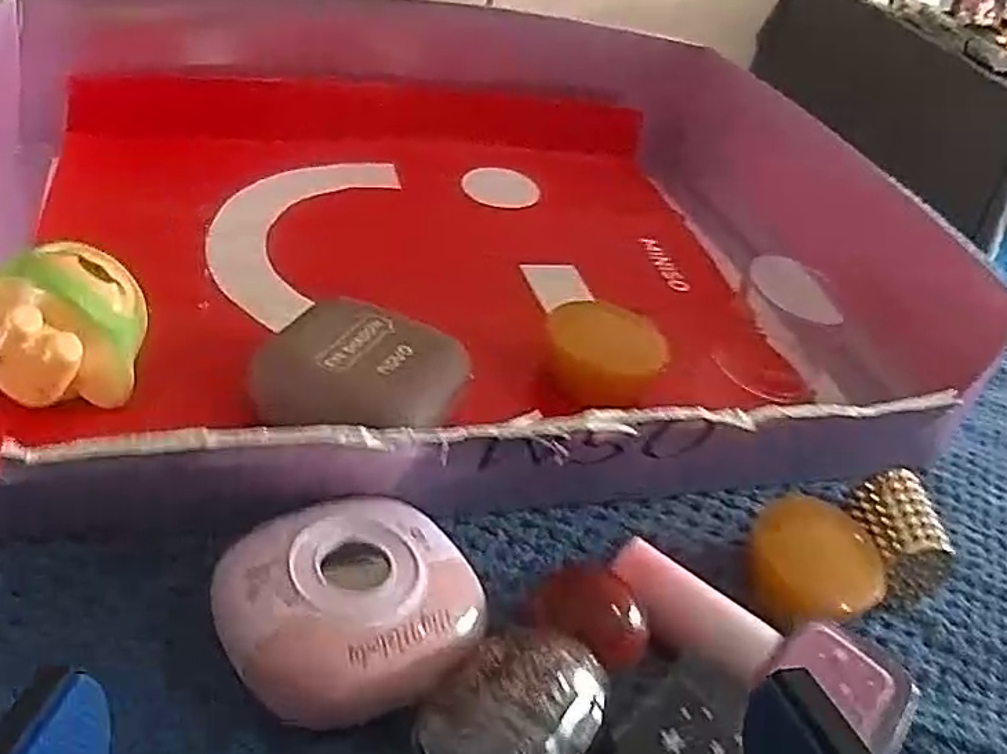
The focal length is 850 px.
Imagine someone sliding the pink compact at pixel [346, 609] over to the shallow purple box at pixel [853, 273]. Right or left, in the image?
right
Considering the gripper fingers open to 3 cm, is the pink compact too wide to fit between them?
yes
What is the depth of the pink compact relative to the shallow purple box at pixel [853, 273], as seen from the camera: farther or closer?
closer
